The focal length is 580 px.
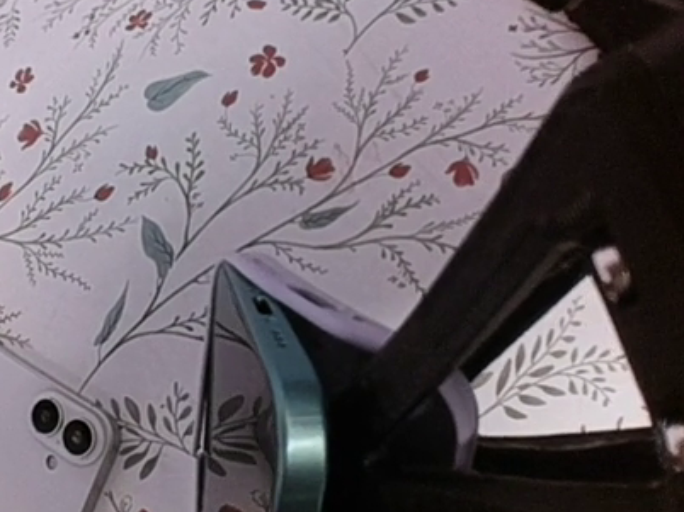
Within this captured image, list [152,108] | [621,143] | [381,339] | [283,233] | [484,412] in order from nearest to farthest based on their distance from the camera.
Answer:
[621,143], [381,339], [484,412], [283,233], [152,108]

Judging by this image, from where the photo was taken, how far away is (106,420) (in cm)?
20.2

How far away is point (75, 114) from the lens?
25.7cm

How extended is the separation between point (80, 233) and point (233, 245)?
7.3cm

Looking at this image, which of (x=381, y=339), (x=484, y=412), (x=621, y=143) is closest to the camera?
(x=621, y=143)

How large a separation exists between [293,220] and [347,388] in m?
0.14

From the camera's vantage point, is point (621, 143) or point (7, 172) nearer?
point (621, 143)

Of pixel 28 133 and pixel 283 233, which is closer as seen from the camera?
pixel 283 233

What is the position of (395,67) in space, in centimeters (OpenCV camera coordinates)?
(2.3, -7.9, 23.5)

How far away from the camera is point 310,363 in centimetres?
10.0

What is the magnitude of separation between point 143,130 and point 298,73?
0.07m

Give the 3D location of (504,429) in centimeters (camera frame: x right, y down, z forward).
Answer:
(5.6, 5.9, 18.8)

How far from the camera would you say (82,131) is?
0.25 meters

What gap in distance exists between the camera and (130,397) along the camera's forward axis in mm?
211

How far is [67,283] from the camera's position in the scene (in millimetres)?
230

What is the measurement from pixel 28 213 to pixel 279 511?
223 millimetres

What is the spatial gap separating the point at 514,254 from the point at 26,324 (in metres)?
0.23

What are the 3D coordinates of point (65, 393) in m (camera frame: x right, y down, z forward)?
(-0.108, 0.055, 0.207)

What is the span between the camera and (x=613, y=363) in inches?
7.39

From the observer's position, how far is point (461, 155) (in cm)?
21.9

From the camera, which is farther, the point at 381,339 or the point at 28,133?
the point at 28,133

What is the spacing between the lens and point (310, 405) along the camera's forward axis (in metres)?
0.08

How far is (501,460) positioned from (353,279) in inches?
4.96
